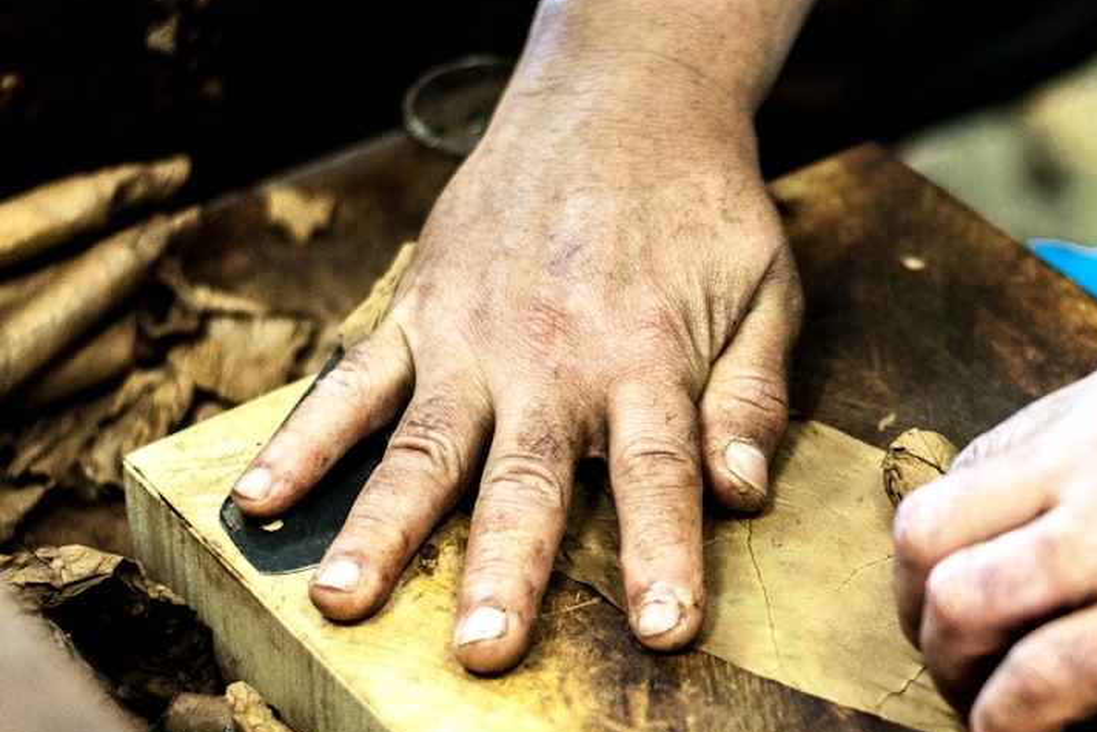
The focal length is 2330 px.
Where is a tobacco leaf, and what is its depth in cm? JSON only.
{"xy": [794, 581], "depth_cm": 62.0}
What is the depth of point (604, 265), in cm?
66.2
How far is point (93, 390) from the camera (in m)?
0.748
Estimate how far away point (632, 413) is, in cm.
63.3
